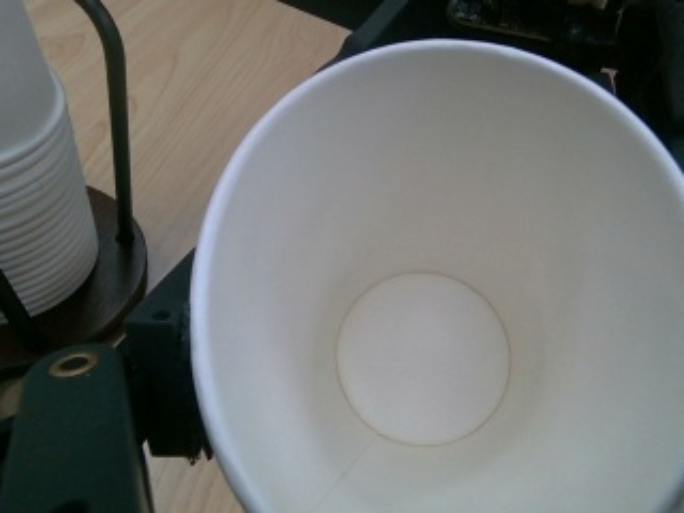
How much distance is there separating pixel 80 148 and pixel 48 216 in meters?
0.12

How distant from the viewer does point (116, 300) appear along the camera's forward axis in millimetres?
221

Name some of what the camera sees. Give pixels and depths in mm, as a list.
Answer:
- paper cup [426,321]: 109 mm

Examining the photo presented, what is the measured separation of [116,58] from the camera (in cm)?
16.7

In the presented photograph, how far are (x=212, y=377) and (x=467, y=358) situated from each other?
62 millimetres

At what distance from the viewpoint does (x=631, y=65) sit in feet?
0.40

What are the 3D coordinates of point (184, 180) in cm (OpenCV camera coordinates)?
(-9.6, -4.7, 29.1)

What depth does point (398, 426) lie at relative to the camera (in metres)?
0.10

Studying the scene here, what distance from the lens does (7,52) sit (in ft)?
0.45

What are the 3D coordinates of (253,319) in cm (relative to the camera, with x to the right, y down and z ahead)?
(-1.4, 1.0, 7.7)

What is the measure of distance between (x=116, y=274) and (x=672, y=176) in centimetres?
22.8

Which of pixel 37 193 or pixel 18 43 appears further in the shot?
pixel 37 193

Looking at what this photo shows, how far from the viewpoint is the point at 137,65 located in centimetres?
34.8

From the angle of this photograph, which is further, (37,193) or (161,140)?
(161,140)

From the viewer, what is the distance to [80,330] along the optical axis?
0.21 metres

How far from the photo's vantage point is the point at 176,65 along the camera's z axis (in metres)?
0.36

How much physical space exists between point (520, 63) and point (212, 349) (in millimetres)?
64

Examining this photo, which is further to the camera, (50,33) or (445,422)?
(50,33)
